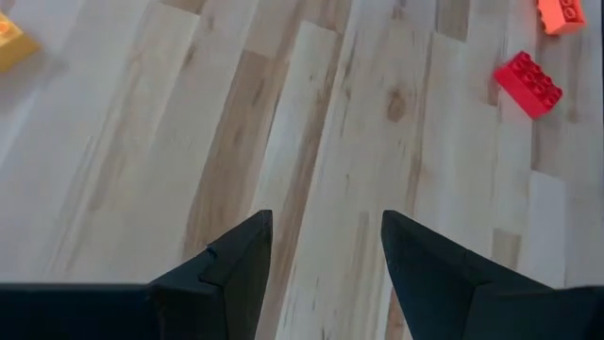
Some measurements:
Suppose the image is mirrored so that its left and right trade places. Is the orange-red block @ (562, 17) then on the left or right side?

left

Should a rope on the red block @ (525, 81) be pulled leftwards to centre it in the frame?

yes

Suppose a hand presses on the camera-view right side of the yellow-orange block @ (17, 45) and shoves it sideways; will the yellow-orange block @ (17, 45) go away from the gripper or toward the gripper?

away from the gripper

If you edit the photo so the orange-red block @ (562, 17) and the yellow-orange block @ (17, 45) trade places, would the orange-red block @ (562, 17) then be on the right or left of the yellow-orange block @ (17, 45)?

left

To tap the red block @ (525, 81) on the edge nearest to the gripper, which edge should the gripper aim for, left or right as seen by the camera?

left

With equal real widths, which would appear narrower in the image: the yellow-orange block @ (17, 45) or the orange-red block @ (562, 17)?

the orange-red block

